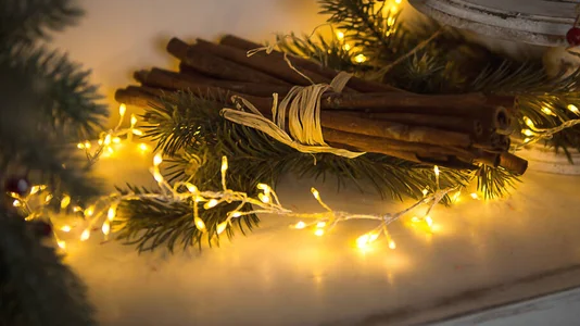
Taking its longest dimension, the bundle of cinnamon sticks measures about 23.1 cm.
The real-world width of the raffia ribbon tie is close to 3.6 cm.
The distance from the camera to the cinnamon stick at (310, 67) is 74.5 cm.
